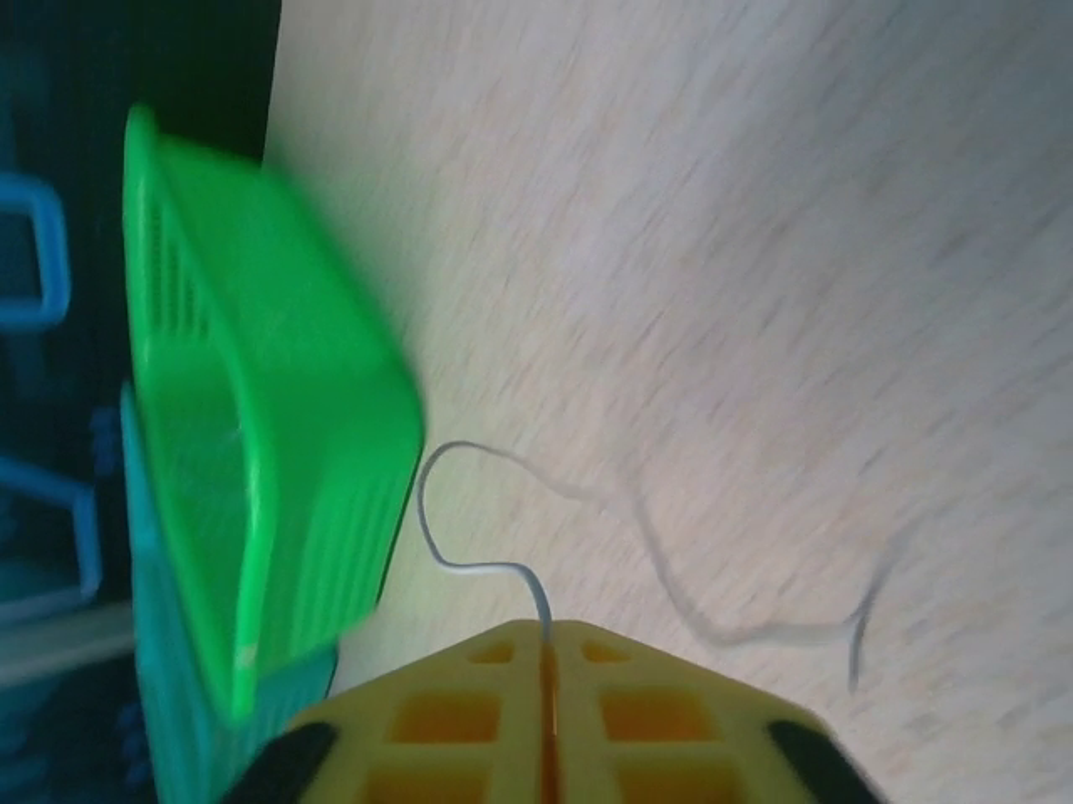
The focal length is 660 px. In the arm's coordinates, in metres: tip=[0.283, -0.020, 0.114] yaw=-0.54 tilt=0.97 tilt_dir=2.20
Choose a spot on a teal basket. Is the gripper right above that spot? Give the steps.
Teal basket: at (203, 752)
Going straight down, the gripper lands at: (903, 517)
Offset right in the image ≈ -0.375 m
Offset up in the image ≈ -0.228 m
Image right, in the arm's axes = (cos(yaw), sin(yaw)) = (cos(-0.54), sin(-0.54)) = (0.858, -0.514)
Image up, in the arm's axes = (-sin(yaw), cos(yaw)) = (0.514, 0.858)
Move = offset right * image right + offset up * image up = -0.375 * (0.858, -0.514) + (-0.228) * (0.514, 0.858) = (-0.439, -0.003) m
Goal = tip + move = (0.283, -0.020) + (-0.439, -0.003) = (-0.156, -0.023) m
Distance to move = sqrt((-0.439)^2 + (-0.003)^2) = 0.439 m
Lined up (within 0.02 m)? 0.439 >= 0.02, so no
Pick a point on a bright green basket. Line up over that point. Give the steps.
Bright green basket: at (277, 394)
Going straight down, the gripper lands at: (903, 517)
Offset right in the image ≈ -0.222 m
Offset up in the image ≈ 0.018 m
Image right, in the arm's axes = (cos(yaw), sin(yaw)) = (cos(-0.54), sin(-0.54)) = (0.858, -0.514)
Image up, in the arm's axes = (-sin(yaw), cos(yaw)) = (0.514, 0.858)
Move = offset right * image right + offset up * image up = -0.222 * (0.858, -0.514) + 0.018 * (0.514, 0.858) = (-0.181, 0.130) m
Goal = tip + move = (0.283, -0.020) + (-0.181, 0.130) = (0.102, 0.110) m
Distance to move = sqrt((-0.181)^2 + 0.130^2) = 0.223 m
Already lined up (within 0.02 m)? 0.223 >= 0.02, so no
